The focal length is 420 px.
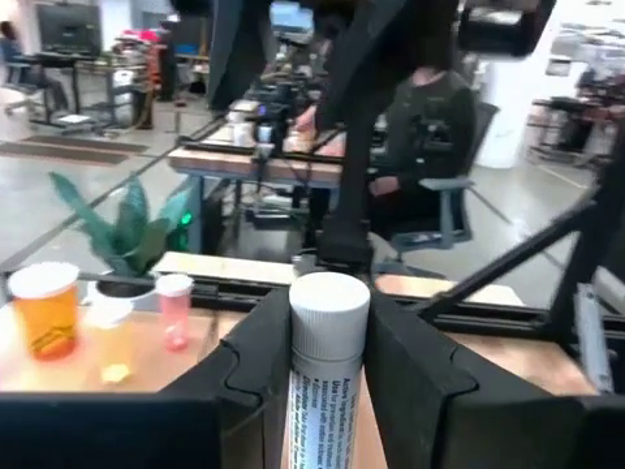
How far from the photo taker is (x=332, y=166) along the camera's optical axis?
1.734m

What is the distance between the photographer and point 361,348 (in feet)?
0.314

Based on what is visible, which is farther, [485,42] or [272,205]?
[272,205]

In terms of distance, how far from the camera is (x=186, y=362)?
0.348 m

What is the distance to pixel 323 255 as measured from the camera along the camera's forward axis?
0.657 metres

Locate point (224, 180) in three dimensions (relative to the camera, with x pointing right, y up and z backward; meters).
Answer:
(-0.495, 0.303, -2.353)

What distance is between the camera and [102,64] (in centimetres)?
514.2

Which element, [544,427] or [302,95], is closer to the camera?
[544,427]

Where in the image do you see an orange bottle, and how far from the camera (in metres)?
[50, 309], 0.318 metres

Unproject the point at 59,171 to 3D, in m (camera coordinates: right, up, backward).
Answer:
(-2.418, 0.603, -3.904)

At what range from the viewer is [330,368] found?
9.1 cm

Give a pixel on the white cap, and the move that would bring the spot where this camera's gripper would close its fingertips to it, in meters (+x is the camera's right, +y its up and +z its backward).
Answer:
(328, 302), offset (-0.002, 0.006, 0.021)

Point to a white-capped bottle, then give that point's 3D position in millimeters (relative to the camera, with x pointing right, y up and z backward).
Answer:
(322,371), at (2, -30, -91)

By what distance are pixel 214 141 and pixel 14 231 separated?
176.8 cm

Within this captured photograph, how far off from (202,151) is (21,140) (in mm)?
4218

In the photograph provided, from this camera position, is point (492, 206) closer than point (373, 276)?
No

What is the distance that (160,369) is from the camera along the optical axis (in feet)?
1.100

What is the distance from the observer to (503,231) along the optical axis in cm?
352.8

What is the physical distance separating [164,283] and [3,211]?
11.129ft

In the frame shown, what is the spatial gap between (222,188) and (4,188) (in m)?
2.330
